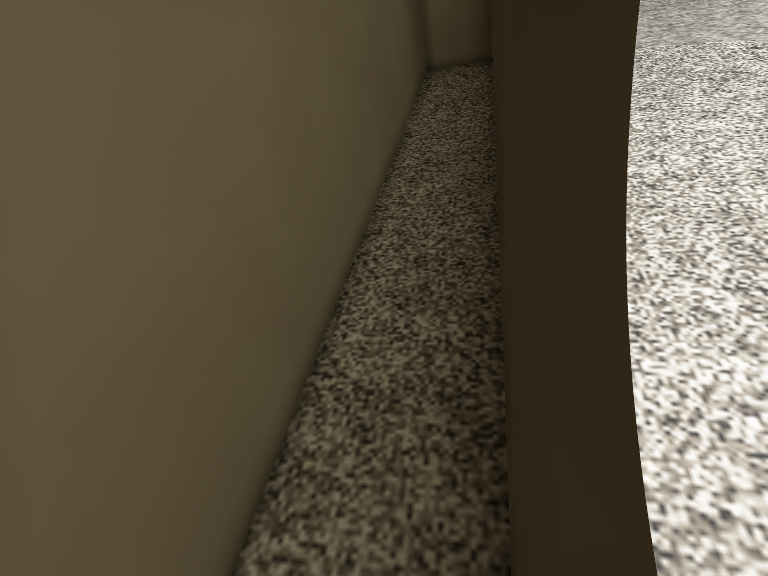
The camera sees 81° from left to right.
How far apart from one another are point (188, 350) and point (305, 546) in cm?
21.0

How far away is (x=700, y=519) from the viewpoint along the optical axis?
0.37 m

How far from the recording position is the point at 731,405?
1.437 feet

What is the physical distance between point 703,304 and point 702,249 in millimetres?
121

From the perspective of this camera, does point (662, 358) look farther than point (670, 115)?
No

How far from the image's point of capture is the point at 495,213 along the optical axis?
2.613 feet

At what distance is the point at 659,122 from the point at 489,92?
522 mm

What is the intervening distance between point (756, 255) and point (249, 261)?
648mm

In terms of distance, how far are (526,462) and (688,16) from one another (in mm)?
2148

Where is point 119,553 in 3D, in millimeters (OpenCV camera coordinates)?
(-167, 167, 282)

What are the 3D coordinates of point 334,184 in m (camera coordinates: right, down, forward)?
(-0.075, -0.157, 0.678)

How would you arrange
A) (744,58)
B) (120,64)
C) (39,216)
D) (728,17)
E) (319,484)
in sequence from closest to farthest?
(39,216)
(120,64)
(319,484)
(744,58)
(728,17)

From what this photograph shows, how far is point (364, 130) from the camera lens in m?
0.84

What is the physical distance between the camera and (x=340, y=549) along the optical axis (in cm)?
39.7

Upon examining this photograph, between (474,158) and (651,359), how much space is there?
627 mm

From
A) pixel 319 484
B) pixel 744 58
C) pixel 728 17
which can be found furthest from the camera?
pixel 728 17

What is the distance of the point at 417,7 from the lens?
4.927ft

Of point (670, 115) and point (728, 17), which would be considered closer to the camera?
point (670, 115)

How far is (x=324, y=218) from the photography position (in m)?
0.63

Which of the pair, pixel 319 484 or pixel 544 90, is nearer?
pixel 544 90

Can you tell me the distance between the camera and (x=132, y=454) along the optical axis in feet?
0.96

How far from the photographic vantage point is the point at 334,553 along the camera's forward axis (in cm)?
39.5

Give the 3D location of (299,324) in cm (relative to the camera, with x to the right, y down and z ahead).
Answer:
(-10.3, 4.5, 54.5)
